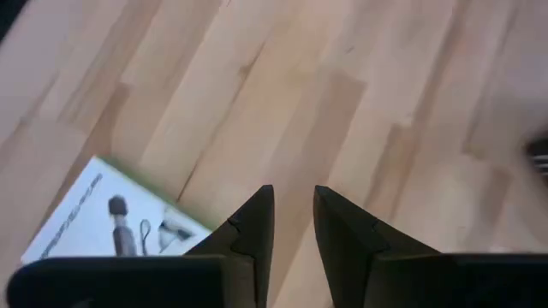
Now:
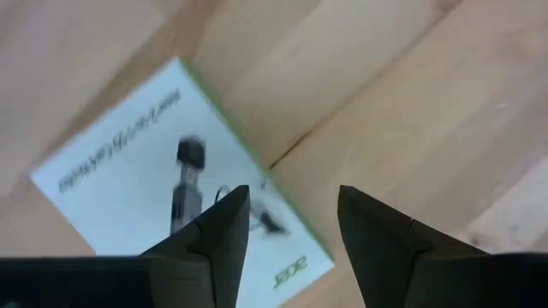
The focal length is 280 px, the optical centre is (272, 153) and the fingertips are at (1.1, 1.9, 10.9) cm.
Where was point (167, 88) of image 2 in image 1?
[92, 173]
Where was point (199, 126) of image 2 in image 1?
[118, 189]
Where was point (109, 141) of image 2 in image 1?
[65, 218]
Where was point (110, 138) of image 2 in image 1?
[66, 216]
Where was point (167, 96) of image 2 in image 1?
[94, 178]
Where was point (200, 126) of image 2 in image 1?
[119, 189]
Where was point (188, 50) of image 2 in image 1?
[105, 147]
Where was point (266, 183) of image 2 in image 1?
[173, 209]
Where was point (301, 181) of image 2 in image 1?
[200, 202]
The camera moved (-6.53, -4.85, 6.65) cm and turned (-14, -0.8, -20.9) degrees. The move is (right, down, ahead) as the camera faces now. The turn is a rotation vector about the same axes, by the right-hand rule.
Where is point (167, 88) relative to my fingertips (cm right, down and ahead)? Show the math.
Match in image 1: (92, 173)
Lens distortion: small
Corrected for the turn = (92, 173) rotated by (14, 0.8, 20.9) degrees = (108, 38)
Parallax in x = 108 - 167 = -59 px
Pixels from centre = 108 - 272 = -164 px
Depth = (focal length · move right - pixels from centre · move ahead) / parallax = (280 · (-6.53) - (-164) · 6.65) / (-59) = (-1828.4 - (-1090.6)) / (-59) = -737.8 / (-59) = 12.5 cm
Right of the camera = (x - centre x) · depth / focal length = (167 - 272) · 12.5 / 280 = -4.7 cm
Down from the camera = (y - centre y) · depth / focal length = (88 - 153) · 12.5 / 280 = -2.9 cm
Offset = (right, down, depth) - fingertips = (-4.7, -2.9, 12.5) - (1.1, 1.9, 10.9) = (-5.8, -4.8, 1.6) cm
Would the fingertips close on that exact spot? no
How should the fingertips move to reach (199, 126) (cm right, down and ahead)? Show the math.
Match in image 1: (118, 189)
Lens distortion: small
Corrected for the turn = (118, 189) rotated by (14, 0.8, 20.9) degrees = (129, 64)
Parallax in x = 129 - 199 = -70 px
Pixels from centre = 129 - 272 = -143 px
Depth = (focal length · move right - pixels from centre · move ahead) / parallax = (280 · (-6.53) - (-143) · 6.65) / (-70) = (-1828.4 - (-950.95)) / (-70) = -877.45 / (-70) = 12.5 cm
Right of the camera = (x - centre x) · depth / focal length = (199 - 272) · 12.5 / 280 = -3.3 cm
Down from the camera = (y - centre y) · depth / focal length = (126 - 153) · 12.5 / 280 = -1.2 cm
Offset = (right, down, depth) - fingertips = (-3.3, -1.2, 12.5) - (1.1, 1.9, 10.9) = (-4.4, -3.1, 1.6) cm
Would the fingertips close on that exact spot? no
